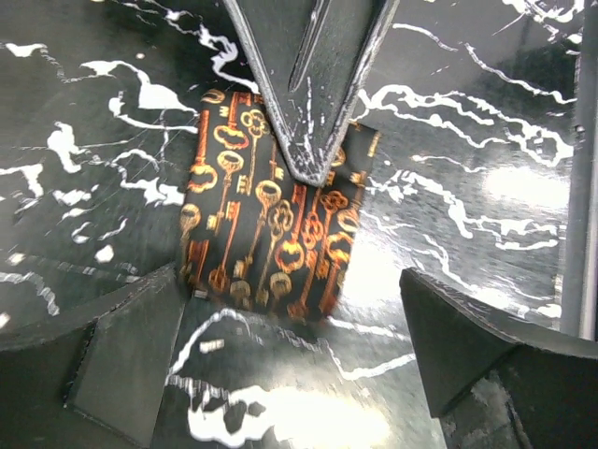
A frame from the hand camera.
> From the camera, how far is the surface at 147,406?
~109 mm
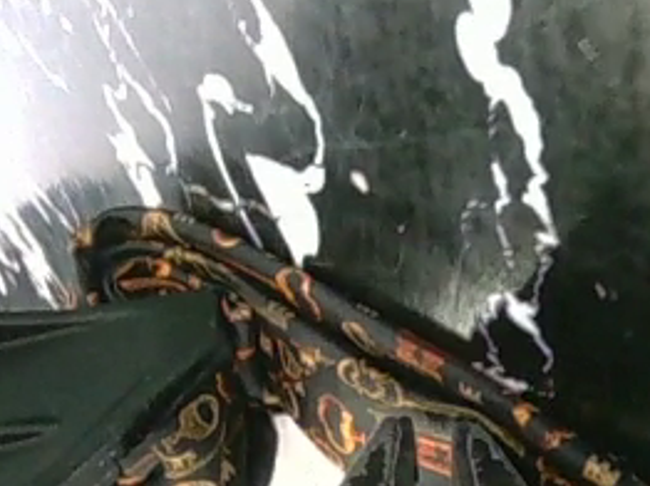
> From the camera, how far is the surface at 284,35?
~125 mm
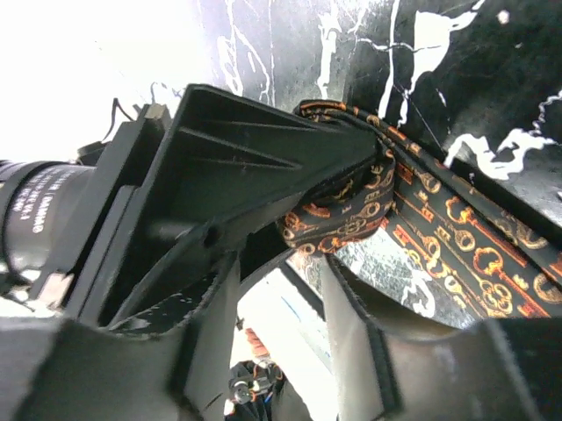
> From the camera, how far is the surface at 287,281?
~392 mm
